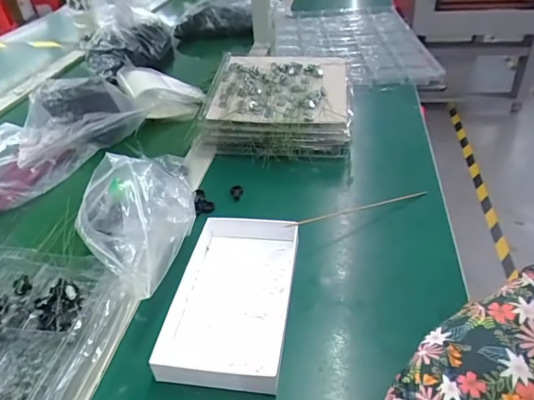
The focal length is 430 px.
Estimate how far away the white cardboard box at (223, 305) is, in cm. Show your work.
Endpoints: (235, 218), (211, 387)
Actual size ≈ 15.6 cm
Apparent size = sqrt((235 - 211)^2 + (387 - 218)^2) = 171 px
Depth = focal length * actual size / apparent size = 430 * 15.6 / 171 = 39.2 cm
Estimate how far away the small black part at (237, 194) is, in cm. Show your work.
Endpoints: (236, 185), (236, 201)
Actual size ≈ 2.0 cm
Apparent size = 201 - 185 = 16 px
Depth = focal length * actual size / apparent size = 430 * 2.0 / 16 = 53.8 cm
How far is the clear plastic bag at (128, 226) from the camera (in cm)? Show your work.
Endpoints: (140, 157), (140, 300)
Actual size ≈ 13.0 cm
Apparent size = 300 - 157 = 143 px
Depth = focal length * actual size / apparent size = 430 * 13.0 / 143 = 39.1 cm
